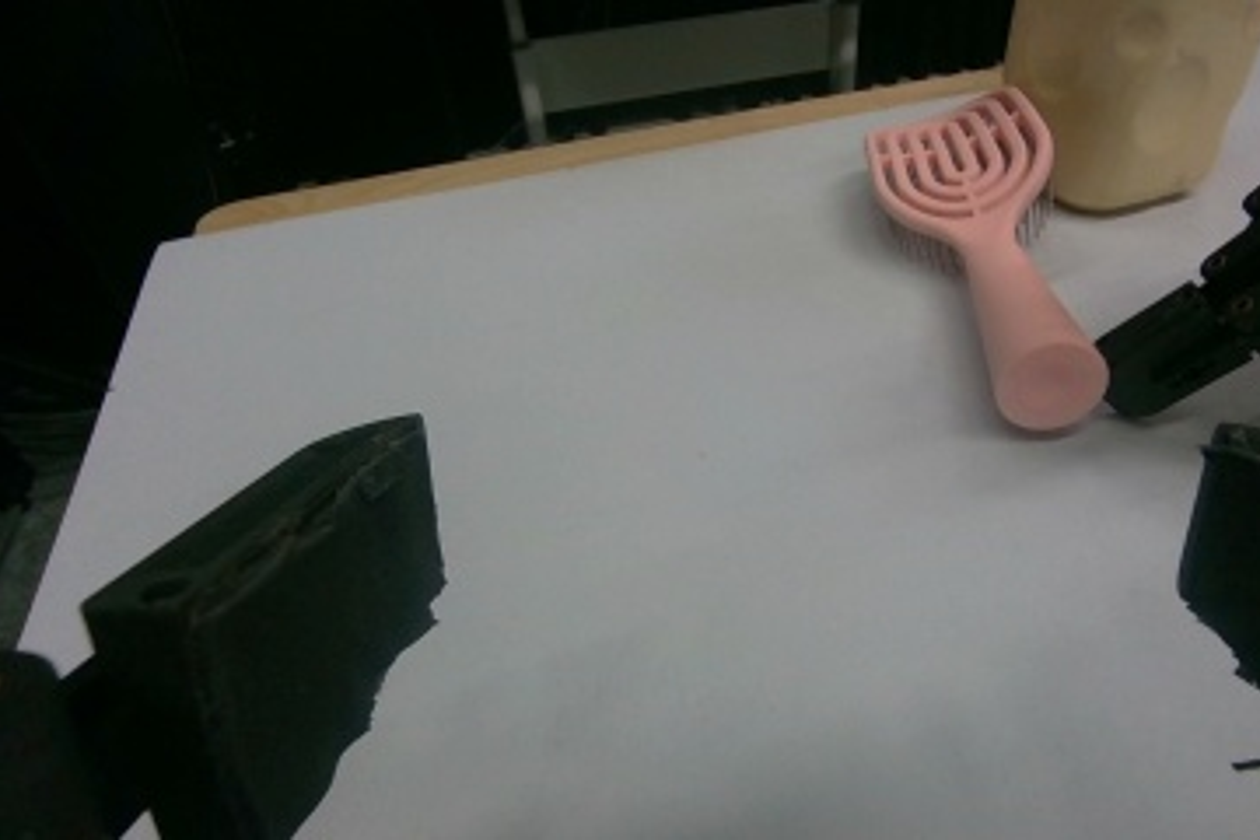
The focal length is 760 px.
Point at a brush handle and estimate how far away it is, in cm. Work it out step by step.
Location: (1044, 362)
Edge pixels: (985, 343), (1074, 322)
Size in the image = sqrt((1074 - 985)^2 + (343 - 322)^2) = 91 px
Actual size: about 2.6 cm
Depth = focal length * actual size / size in the image = 760 * 2.6 / 91 = 21.7 cm
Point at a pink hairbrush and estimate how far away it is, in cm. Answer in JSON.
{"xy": [964, 166], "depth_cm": 32.2}
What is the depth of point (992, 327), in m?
0.242
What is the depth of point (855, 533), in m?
0.208
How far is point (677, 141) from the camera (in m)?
0.493
